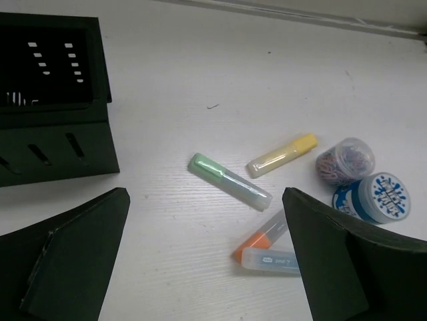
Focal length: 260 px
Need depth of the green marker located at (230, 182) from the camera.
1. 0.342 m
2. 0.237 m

1.

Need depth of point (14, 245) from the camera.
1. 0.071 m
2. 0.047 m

1.

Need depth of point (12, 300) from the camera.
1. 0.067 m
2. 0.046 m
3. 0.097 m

1.

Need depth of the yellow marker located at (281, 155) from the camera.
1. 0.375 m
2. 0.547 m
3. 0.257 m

1.

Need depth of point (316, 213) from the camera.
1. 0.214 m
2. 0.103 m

2.

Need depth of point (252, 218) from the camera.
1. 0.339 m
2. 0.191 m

1.

